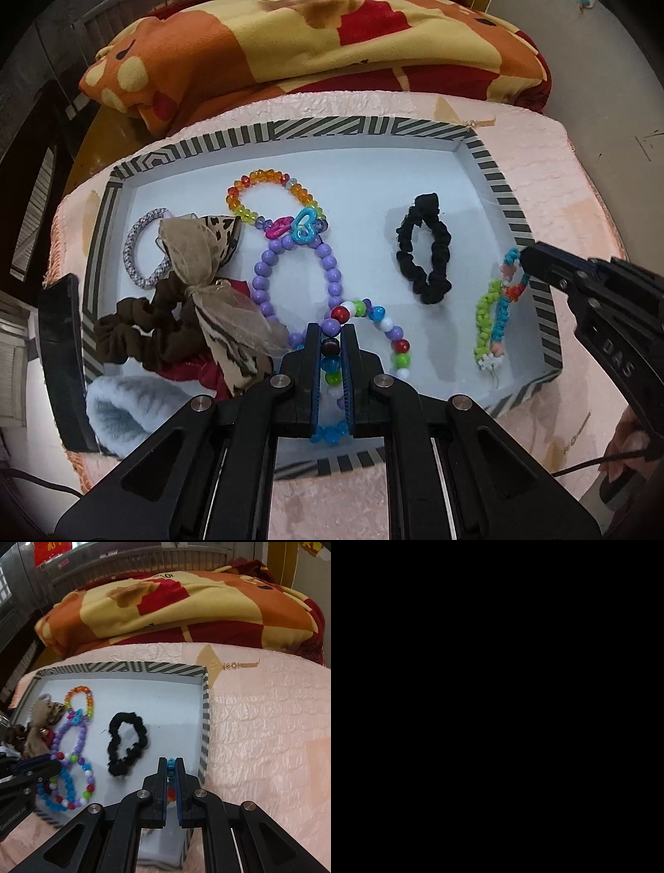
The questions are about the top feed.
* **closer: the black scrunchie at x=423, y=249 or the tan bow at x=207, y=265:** The tan bow.
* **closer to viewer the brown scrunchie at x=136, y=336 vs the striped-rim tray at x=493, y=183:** The brown scrunchie.
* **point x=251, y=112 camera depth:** 17.9 cm.
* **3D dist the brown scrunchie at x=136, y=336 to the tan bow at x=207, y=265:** 5.6 cm.
